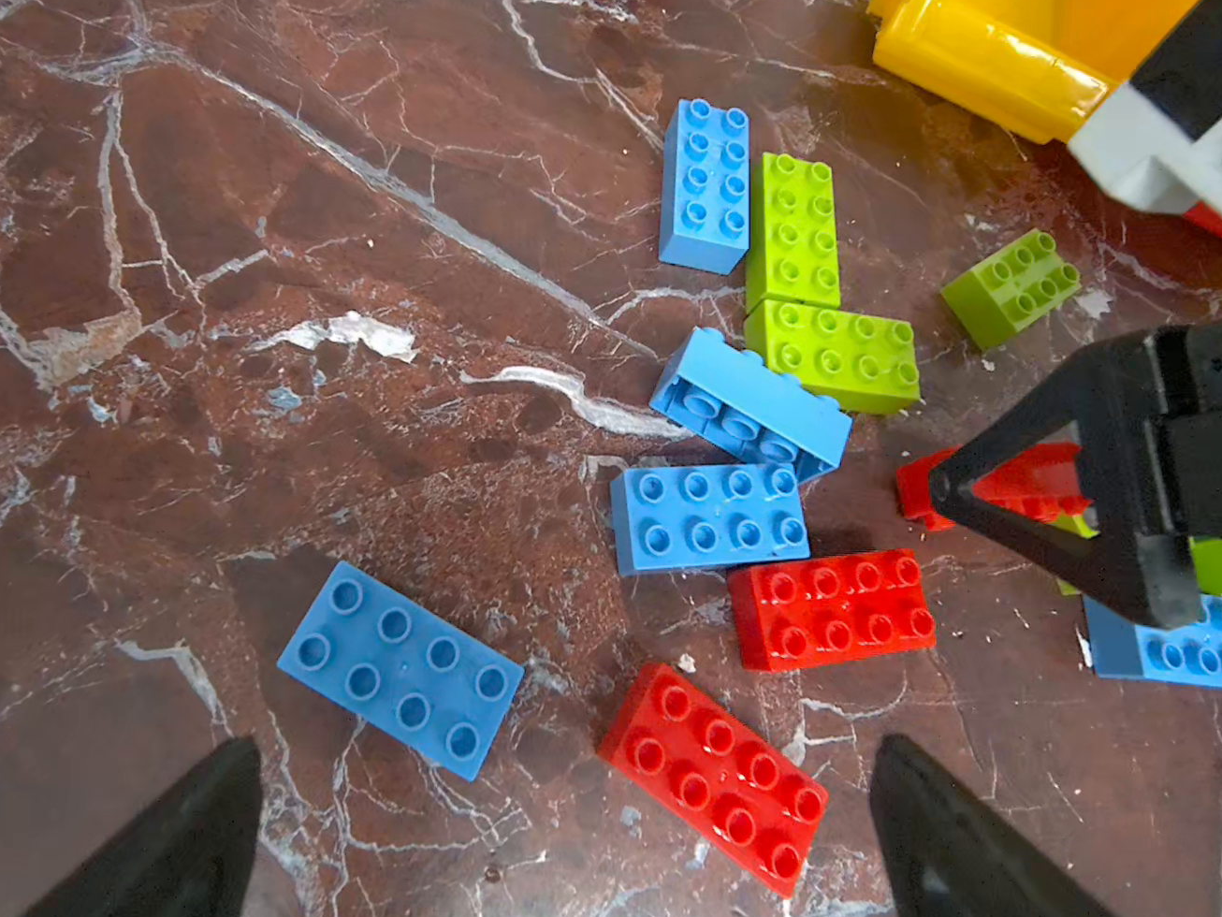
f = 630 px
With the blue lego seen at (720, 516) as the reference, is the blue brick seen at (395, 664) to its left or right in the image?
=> left
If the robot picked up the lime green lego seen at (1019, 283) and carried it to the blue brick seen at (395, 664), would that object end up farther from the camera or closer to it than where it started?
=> closer
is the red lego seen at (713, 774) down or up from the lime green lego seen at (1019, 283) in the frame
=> down
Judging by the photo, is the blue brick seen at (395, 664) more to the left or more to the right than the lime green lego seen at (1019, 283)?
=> left
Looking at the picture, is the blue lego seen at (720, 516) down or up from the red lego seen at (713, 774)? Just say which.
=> up
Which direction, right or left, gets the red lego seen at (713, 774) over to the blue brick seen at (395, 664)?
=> left
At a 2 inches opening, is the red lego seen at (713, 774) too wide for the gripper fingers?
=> No.
